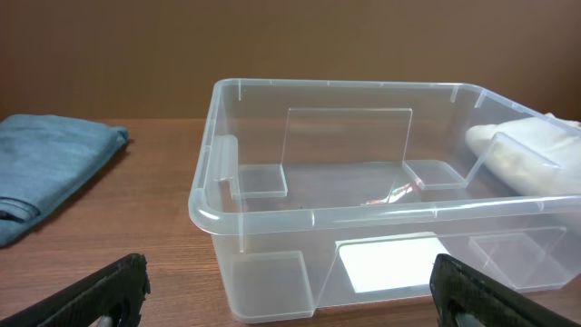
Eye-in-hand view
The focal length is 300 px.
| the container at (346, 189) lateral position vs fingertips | 3.1 in right |
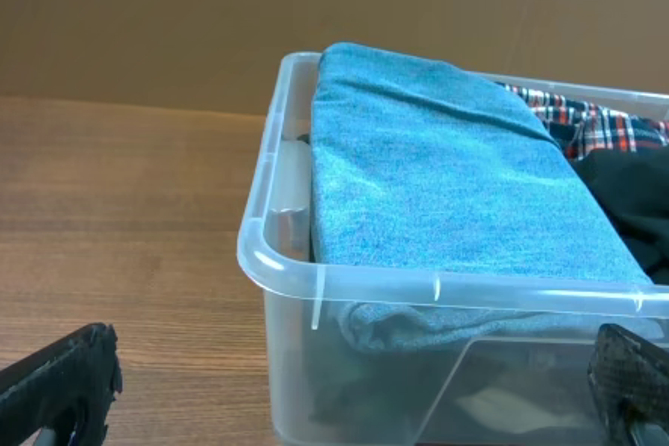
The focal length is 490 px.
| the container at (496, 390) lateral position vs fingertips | 2.5 in right |
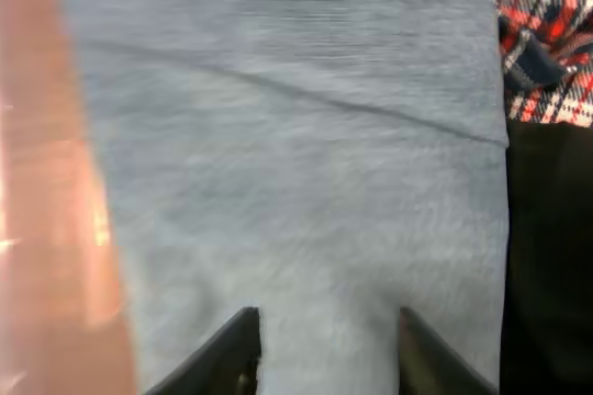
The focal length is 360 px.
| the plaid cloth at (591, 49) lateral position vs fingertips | 4.3 in right |
